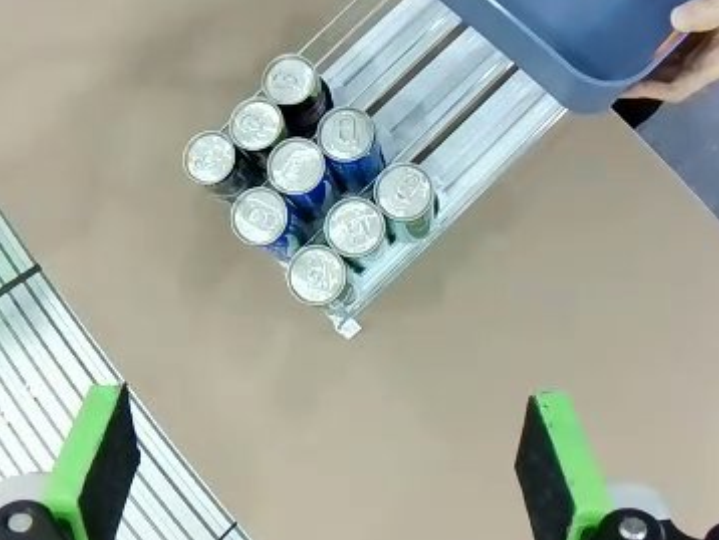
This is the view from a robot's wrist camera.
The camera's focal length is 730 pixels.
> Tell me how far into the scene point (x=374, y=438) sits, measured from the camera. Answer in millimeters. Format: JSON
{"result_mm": 738}
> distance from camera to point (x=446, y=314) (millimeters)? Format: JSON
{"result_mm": 743}
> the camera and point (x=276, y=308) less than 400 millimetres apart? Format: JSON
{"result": false}
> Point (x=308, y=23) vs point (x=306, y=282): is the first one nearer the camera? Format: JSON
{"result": false}
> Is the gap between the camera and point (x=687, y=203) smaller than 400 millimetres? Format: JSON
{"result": false}
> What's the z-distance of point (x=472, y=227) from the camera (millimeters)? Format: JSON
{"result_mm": 748}
